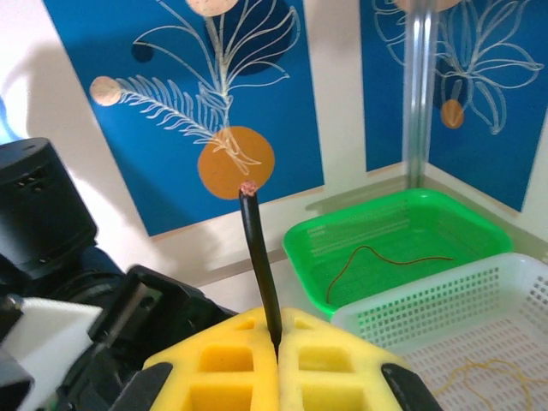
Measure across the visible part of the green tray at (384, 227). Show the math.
Real size ≈ 37.1 cm
Opposite edges: (298, 275), (475, 212)
Size in pixels = sqrt((475 - 298)^2 + (275 - 212)^2) = 188 px
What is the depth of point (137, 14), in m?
0.543
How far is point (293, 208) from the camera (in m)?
0.802
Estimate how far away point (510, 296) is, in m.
0.546
